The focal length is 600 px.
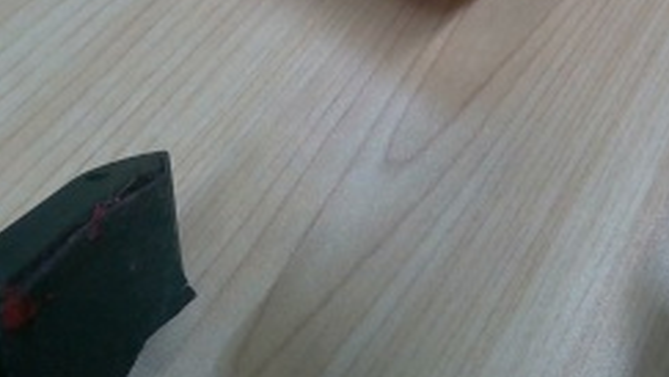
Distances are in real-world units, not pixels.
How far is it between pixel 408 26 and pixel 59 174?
8.4 centimetres

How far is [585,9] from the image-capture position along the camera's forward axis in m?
0.135

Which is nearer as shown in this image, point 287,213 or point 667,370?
point 667,370

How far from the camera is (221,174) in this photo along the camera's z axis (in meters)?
0.128

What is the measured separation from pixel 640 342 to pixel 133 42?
0.130 m

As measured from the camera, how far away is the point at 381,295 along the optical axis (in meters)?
0.110

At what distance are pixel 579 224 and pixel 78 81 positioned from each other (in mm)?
118

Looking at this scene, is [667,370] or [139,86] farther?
[139,86]

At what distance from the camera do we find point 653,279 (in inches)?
4.04

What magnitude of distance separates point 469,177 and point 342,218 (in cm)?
2.7

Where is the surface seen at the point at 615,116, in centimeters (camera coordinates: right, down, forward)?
(5.9, -1.5, 11.9)

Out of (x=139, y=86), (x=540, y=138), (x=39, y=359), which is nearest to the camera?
(x=39, y=359)

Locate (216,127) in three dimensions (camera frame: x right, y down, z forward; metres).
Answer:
(-0.025, -0.013, 0.134)

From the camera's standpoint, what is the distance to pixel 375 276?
4.40 inches

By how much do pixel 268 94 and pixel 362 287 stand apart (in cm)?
5.1

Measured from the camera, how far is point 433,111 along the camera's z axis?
0.127 m

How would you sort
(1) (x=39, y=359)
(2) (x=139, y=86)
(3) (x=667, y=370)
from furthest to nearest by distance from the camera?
(2) (x=139, y=86)
(3) (x=667, y=370)
(1) (x=39, y=359)

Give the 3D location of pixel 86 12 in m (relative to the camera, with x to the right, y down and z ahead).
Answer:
(-0.063, -0.045, 0.159)

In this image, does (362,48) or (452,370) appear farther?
(362,48)

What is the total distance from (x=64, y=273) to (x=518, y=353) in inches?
2.81

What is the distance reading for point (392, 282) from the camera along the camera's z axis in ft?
0.363

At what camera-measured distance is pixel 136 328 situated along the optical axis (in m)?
0.083

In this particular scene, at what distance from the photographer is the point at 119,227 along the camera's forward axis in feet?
0.254
